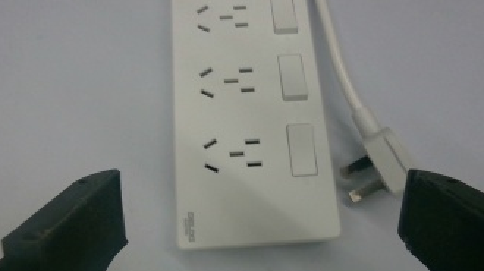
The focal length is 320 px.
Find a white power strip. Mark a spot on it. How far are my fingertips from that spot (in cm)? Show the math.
Where the fingertips would meet: at (256, 182), depth ≈ 11.2 cm
White power strip: at (255, 198), depth ≈ 16.8 cm
Ahead = object depth - fingertip depth = 16.8 - 11.2 = 5.6 cm
Right of the fingertips ≈ 0.4 cm
Down from the fingertips ≈ 1.2 cm
Distance = √(ahead² + right² + down²) = √(5.6² + 0.4² + 1.2²) = 5.7 cm
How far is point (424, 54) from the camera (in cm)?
21.3
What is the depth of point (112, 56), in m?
0.220
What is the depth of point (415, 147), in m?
0.197
